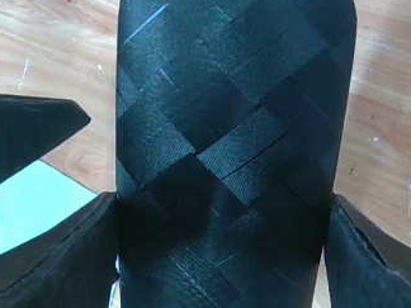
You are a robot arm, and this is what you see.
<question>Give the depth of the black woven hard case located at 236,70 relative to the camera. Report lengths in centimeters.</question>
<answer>Measured from the camera, the black woven hard case located at 236,70 is 11.5 centimeters away.</answer>
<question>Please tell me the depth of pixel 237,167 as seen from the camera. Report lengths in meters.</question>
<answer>The camera sees pixel 237,167 at a depth of 0.122 meters.</answer>
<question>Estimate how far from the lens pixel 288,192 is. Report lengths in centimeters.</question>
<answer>The z-distance from the camera to pixel 288,192 is 12.5 centimeters.</answer>
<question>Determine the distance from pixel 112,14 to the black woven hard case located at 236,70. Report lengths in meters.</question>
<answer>As the crow flies, pixel 112,14 to the black woven hard case located at 236,70 is 0.204 meters.</answer>
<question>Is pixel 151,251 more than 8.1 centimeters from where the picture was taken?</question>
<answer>Yes</answer>
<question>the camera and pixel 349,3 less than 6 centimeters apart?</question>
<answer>No</answer>
